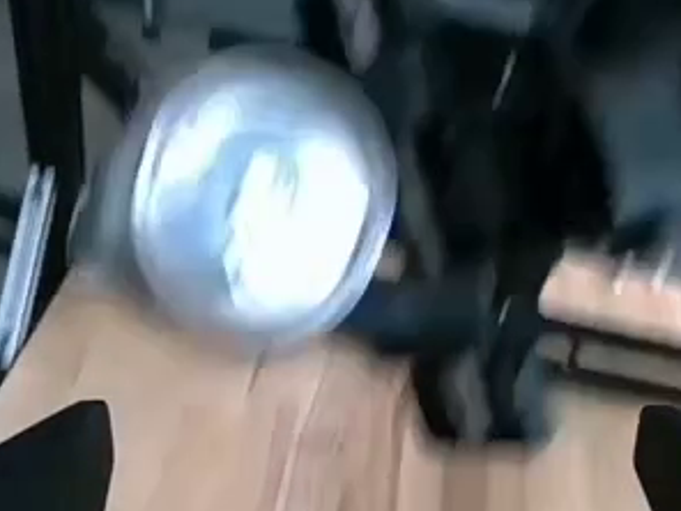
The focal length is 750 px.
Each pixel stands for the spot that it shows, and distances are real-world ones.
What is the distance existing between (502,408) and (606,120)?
10.3 cm

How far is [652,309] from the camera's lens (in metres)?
0.751

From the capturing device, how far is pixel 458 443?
27.7 cm

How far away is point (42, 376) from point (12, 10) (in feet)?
0.880

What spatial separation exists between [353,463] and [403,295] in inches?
13.55

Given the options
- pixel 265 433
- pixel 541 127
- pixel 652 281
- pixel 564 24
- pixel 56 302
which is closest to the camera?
pixel 541 127

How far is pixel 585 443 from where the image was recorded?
62.0cm

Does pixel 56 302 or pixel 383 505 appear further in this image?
pixel 56 302

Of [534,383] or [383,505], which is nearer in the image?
[534,383]

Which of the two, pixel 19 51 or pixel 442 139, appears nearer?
pixel 442 139

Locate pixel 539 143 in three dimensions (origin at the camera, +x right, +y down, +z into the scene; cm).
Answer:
(6.8, -3.8, 25.8)

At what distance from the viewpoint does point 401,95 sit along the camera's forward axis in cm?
25.2

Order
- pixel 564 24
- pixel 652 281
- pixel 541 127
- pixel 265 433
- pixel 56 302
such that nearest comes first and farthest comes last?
pixel 541 127 < pixel 564 24 < pixel 265 433 < pixel 56 302 < pixel 652 281

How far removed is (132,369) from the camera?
59.5 cm

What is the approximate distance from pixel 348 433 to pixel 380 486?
2.02 inches

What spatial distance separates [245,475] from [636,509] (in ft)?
1.010

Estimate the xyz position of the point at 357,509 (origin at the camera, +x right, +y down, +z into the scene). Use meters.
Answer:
(0.013, 0.186, 0.535)

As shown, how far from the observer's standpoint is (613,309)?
0.741 m

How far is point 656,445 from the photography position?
0.102 meters

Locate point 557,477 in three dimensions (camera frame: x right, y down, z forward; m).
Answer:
(0.173, 0.178, 0.588)

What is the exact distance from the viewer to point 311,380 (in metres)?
0.616

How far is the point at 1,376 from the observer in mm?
566

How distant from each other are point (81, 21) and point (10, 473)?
49.5cm
